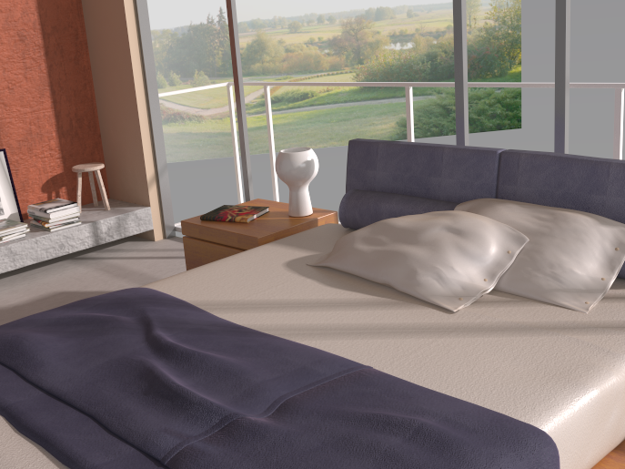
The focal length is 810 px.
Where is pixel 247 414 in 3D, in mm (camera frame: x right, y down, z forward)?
(-165, 460, 2054)

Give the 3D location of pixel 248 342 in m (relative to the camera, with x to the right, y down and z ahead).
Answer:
(-0.20, 0.35, 2.57)

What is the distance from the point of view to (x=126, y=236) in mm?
5859

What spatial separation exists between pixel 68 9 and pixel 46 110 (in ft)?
2.52

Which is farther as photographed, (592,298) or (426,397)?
(592,298)

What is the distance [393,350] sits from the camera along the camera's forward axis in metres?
2.50

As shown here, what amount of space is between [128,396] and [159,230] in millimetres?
3919

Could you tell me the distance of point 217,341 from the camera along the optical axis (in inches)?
101

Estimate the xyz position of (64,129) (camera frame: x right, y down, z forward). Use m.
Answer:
(-1.88, -0.79, 6.01)

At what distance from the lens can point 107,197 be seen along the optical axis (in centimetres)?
636

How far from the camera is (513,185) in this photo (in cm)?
336

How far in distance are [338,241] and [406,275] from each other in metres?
0.47

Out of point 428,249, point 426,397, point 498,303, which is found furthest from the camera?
point 428,249

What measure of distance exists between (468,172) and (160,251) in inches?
114

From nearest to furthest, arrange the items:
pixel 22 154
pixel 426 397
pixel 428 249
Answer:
pixel 426 397, pixel 428 249, pixel 22 154

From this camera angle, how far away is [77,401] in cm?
224

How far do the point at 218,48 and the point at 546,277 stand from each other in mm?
20280

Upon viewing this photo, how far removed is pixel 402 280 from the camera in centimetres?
295

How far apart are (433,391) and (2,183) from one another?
435 cm

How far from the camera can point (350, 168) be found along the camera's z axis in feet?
13.0

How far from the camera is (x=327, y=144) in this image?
23151 mm

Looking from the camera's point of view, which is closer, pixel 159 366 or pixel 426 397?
pixel 426 397
